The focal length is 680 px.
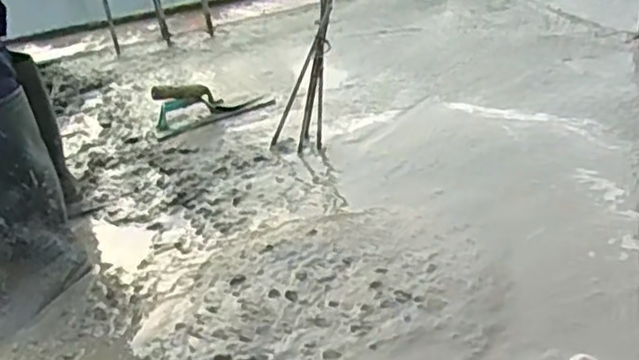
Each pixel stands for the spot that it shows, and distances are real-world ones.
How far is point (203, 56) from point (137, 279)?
1.21 meters

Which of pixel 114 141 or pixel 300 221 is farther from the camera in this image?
pixel 114 141

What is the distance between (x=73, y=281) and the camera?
1151 mm

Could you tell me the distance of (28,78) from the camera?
4.129ft

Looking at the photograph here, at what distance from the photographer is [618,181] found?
3.705 ft

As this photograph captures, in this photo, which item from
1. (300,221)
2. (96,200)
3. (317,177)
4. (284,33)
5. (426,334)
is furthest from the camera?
(284,33)

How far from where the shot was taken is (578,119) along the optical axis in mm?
1380

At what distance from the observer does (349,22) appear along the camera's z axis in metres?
2.15

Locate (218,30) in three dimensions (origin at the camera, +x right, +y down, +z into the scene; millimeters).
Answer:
(-357, -529, 2422)

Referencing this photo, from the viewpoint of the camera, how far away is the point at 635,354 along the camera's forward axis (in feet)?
2.55

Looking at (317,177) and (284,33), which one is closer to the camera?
(317,177)

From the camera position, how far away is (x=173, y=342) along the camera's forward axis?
89.3cm

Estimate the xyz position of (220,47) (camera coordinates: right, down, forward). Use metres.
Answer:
(-0.329, -0.440, 2.271)

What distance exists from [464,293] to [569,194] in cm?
33.4

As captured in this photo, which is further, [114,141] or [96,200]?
[114,141]

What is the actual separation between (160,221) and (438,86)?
0.74 meters

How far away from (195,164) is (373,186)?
42.9 centimetres

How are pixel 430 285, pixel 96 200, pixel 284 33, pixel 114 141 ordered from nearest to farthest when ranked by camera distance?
pixel 430 285
pixel 96 200
pixel 114 141
pixel 284 33

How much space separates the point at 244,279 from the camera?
1017 mm

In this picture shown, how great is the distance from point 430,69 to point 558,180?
672mm

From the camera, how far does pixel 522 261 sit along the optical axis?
37.70 inches

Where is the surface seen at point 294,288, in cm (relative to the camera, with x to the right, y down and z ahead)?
(-3.6, 15.3, 96.9)

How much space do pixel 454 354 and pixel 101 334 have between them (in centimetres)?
49.9
